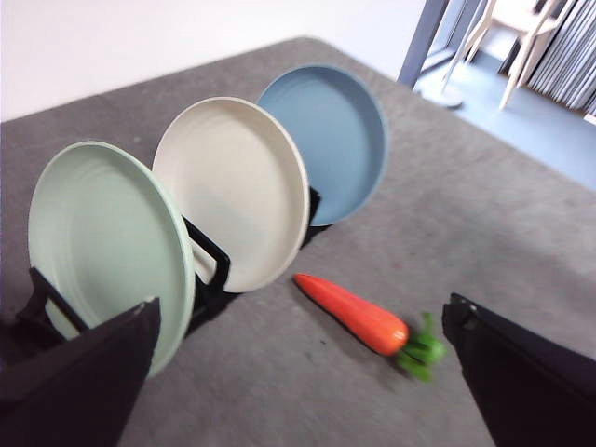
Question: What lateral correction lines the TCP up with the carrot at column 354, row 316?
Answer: right: 53 millimetres

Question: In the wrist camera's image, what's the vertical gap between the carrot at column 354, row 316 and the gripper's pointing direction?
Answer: down: 180 millimetres

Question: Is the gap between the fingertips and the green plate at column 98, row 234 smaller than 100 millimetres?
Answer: no

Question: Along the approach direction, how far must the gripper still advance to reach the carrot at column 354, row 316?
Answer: 276 millimetres

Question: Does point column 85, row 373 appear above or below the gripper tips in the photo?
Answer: below

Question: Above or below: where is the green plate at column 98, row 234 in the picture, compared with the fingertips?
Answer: above

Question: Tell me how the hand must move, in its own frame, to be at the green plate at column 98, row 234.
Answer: left: 191 millimetres, down: 75 millimetres, forward: 251 millimetres

